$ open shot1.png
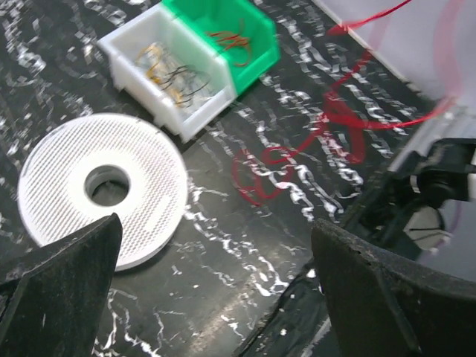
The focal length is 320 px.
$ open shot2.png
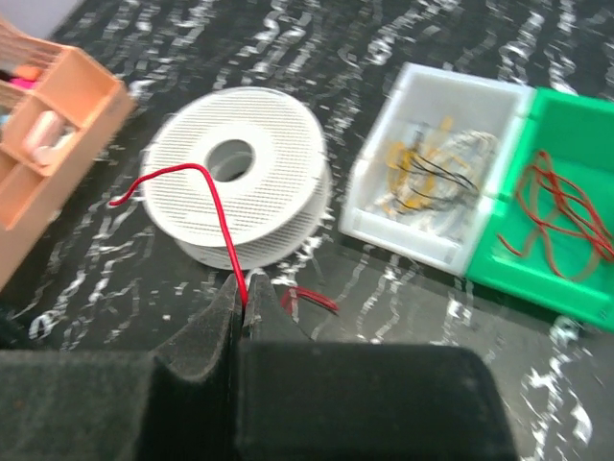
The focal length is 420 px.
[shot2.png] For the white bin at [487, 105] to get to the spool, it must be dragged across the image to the left.
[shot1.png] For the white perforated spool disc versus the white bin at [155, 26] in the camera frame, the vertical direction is down.
